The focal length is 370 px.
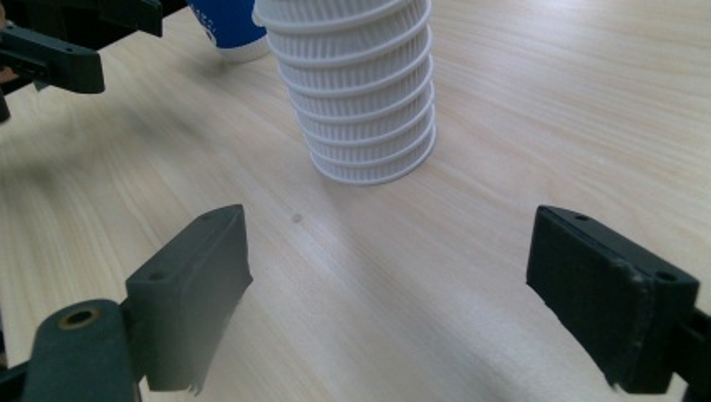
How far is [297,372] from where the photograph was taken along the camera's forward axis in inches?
5.82

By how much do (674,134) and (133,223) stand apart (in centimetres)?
31.1

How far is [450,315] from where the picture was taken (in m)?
0.151

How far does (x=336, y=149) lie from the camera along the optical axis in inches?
7.53

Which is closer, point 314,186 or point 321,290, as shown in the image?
point 321,290

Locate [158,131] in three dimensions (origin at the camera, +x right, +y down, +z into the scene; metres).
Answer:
(-0.156, -0.055, 0.288)

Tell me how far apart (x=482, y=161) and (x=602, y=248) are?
135 millimetres

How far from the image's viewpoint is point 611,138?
0.646 feet

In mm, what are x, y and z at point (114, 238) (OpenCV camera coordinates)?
(-145, 23, 218)

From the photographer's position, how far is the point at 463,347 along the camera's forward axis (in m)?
0.142

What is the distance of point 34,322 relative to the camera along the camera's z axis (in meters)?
0.188

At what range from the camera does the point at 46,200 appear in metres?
0.258

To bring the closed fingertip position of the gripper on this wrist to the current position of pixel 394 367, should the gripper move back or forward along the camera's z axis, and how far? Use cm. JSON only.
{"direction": "forward", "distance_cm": 3.0}

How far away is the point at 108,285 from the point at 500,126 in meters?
0.240

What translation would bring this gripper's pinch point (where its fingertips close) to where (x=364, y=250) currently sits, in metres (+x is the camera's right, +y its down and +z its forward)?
(-0.004, 0.018, 0.067)

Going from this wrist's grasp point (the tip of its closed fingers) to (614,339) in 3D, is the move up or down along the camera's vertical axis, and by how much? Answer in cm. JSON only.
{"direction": "down", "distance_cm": 2.0}

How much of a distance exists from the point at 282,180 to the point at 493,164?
0.404 feet

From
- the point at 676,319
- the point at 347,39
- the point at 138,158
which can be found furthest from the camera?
the point at 138,158

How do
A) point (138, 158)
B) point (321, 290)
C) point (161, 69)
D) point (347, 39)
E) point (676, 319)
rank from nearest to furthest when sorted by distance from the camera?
point (676, 319), point (347, 39), point (321, 290), point (138, 158), point (161, 69)

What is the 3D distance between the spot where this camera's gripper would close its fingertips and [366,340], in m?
0.065

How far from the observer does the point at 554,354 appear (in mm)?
135

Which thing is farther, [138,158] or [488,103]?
[138,158]

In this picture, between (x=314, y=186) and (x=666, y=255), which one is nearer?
(x=666, y=255)

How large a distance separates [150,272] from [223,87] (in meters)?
0.280

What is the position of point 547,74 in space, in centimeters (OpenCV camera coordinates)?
(12.9, -8.4, 24.2)

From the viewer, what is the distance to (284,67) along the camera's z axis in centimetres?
17.0

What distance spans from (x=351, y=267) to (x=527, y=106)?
0.494 ft
